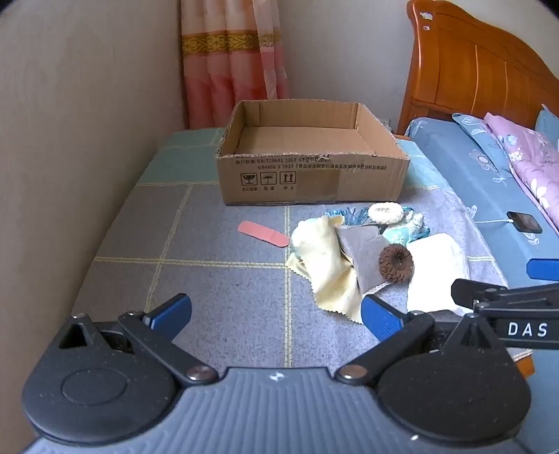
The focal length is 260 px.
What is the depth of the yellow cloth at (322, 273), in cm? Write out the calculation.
Real size ≈ 9.2 cm
Opposite edges: (309, 219), (332, 311)
Apparent size = √((332 − 309)² + (311 − 219)²) = 95 px
Depth = focal length × real size / apparent size = 260 × 9.2 / 95 = 25.2 cm
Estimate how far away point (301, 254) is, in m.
0.25
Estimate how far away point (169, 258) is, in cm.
28.9
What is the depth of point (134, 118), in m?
0.41
